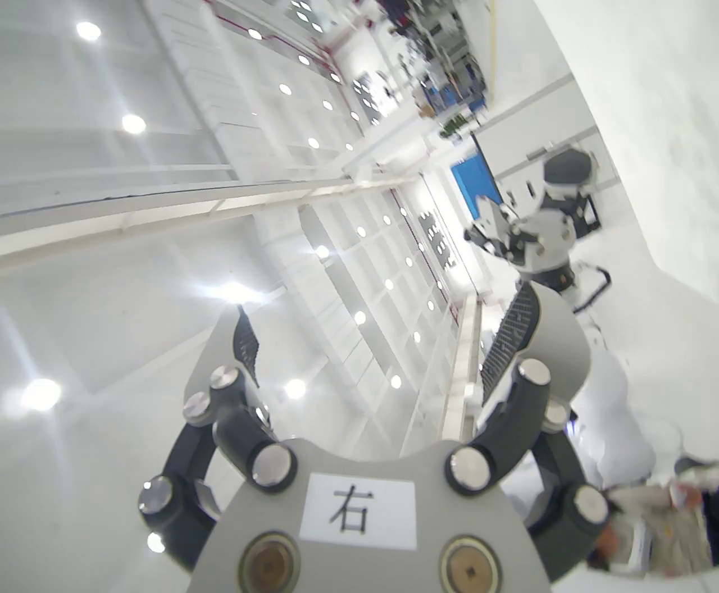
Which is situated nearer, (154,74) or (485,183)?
(485,183)

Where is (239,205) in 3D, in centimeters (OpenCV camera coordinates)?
(-183.1, -123.0, 401.9)

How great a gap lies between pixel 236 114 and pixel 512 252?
5.254m

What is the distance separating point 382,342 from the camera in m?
5.558

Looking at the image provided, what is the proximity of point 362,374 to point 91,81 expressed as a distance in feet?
18.298

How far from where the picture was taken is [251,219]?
14.311ft

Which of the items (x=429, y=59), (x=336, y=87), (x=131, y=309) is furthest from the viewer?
(x=336, y=87)

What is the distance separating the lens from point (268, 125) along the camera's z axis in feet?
14.906

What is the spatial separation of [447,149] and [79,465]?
781.6 cm

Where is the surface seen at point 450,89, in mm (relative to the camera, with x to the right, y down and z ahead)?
(1689, -3736, 4956)

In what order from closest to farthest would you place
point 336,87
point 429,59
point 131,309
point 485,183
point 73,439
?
1. point 485,183
2. point 73,439
3. point 131,309
4. point 429,59
5. point 336,87

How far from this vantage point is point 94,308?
2.655 metres

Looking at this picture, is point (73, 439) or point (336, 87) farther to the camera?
point (336, 87)

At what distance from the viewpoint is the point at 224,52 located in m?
4.168

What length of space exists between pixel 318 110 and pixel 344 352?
515.7 cm

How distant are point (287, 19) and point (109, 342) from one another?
6908mm

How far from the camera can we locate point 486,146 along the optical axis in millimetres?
1817

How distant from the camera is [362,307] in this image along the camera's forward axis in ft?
18.252

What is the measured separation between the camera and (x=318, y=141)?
5.583 meters

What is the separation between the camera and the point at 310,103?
5658 mm

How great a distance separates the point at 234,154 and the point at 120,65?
1.687 metres

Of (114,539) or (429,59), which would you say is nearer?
(114,539)

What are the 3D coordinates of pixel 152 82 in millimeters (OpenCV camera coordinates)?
(-2826, -2767, 3370)
